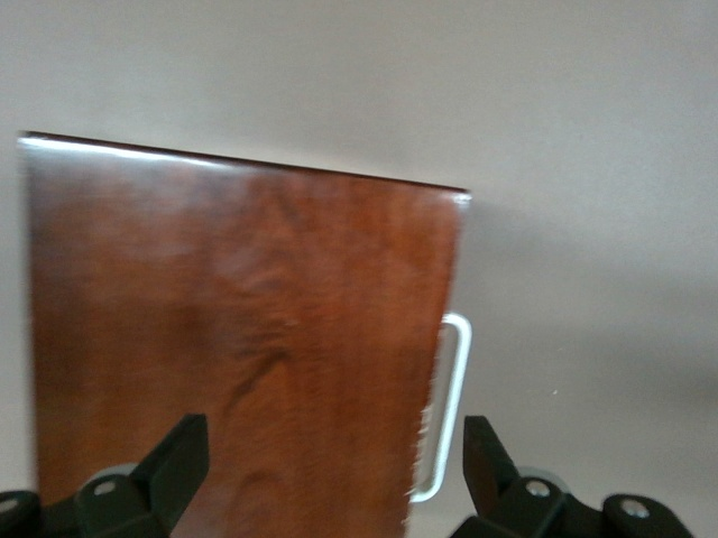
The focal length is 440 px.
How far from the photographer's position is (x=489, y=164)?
46.1 centimetres

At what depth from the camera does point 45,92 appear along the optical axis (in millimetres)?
437

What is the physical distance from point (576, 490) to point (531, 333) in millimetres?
225

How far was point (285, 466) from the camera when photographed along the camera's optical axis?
29.0cm

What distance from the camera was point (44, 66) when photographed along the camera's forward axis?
43.2 centimetres

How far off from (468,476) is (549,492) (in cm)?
4.4

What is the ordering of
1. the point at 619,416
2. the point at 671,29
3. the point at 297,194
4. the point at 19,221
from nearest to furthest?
1. the point at 297,194
2. the point at 671,29
3. the point at 19,221
4. the point at 619,416

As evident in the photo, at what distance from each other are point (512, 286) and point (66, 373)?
421 mm

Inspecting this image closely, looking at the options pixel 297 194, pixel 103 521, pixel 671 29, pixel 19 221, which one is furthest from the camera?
pixel 19 221

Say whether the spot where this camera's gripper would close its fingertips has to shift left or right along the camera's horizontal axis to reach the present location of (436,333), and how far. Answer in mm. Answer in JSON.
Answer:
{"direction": "right", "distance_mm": 57}

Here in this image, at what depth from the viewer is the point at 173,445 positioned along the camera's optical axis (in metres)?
0.127

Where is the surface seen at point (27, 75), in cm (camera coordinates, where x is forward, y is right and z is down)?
(43.4, -33.6, -19.9)

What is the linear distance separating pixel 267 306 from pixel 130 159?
0.377ft

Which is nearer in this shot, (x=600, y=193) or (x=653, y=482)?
(x=600, y=193)

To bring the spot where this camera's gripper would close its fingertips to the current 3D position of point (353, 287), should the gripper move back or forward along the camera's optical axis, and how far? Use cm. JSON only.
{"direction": "forward", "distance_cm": 10.2}

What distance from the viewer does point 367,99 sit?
1.458ft

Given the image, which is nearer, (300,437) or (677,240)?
(300,437)

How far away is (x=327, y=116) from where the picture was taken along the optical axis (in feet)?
1.466

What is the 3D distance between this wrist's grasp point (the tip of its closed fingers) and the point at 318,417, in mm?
125

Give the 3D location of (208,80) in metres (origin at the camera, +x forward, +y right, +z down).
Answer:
(0.437, -0.156, -0.196)

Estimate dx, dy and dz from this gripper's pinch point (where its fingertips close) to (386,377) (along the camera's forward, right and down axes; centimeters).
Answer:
(11.5, 2.6, 0.4)

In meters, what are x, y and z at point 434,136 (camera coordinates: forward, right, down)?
(0.454, 0.075, -0.144)

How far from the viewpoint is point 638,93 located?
0.449 metres

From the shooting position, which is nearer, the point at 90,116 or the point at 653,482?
the point at 90,116

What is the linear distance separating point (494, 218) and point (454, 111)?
12.0 cm

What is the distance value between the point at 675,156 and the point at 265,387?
0.484 meters

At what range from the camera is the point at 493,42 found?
43.5 centimetres
